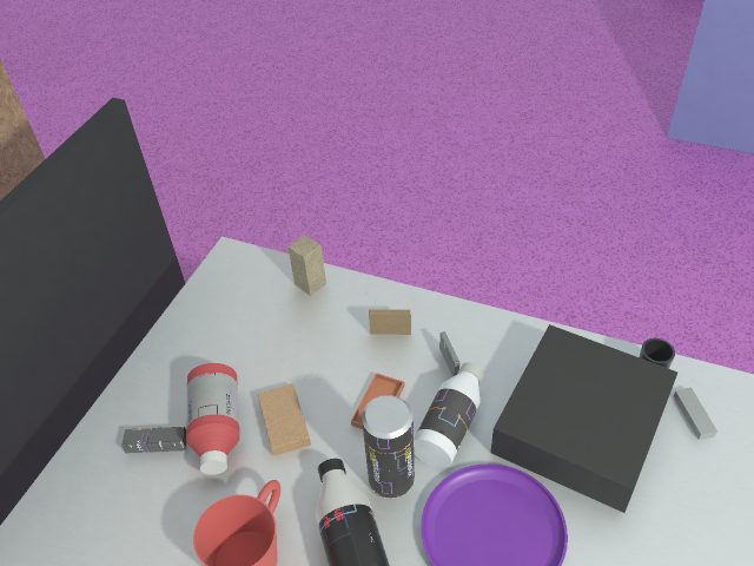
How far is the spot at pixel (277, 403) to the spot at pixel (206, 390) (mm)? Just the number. 89
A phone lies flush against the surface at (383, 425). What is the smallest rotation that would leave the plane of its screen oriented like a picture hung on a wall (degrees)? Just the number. 90
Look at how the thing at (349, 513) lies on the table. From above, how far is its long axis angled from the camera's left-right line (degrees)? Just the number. 74
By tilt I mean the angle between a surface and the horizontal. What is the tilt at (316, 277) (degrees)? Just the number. 90
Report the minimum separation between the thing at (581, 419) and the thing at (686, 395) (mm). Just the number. 8
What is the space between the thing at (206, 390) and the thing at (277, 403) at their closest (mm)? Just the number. 24
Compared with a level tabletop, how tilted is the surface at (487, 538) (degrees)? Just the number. 0
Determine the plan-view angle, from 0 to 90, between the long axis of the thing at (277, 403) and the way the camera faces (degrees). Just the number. 15
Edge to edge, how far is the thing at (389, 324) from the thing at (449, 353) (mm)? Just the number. 45
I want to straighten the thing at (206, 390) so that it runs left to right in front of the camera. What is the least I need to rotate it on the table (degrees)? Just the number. 81
